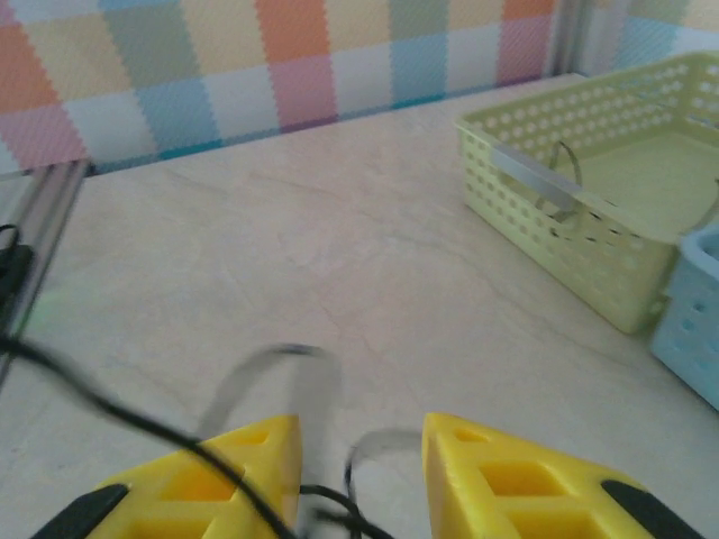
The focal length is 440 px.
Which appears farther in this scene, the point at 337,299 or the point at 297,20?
the point at 297,20

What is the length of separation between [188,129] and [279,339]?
0.42 m

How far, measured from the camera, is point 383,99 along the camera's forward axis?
2.164ft

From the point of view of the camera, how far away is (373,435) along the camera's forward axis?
0.25 m

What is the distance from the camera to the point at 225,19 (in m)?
0.54

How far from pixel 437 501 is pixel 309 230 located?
34.1cm

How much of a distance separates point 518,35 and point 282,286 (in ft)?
1.87

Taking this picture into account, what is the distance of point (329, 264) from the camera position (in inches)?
14.42

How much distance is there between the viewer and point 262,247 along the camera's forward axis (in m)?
0.39

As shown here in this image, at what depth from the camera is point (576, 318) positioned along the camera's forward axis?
295mm

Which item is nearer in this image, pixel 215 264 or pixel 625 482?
pixel 625 482

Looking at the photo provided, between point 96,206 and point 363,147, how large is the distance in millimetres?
309

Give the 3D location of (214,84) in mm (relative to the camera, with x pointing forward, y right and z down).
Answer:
(579, -185, -246)

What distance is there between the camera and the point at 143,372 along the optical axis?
0.30m

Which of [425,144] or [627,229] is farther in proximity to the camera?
[425,144]

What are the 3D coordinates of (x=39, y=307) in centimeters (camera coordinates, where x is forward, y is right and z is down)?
(36.0, -25.9, 3.0)

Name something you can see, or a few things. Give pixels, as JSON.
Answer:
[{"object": "cable", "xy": [112, 409]}]

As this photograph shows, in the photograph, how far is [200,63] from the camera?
22.00 inches
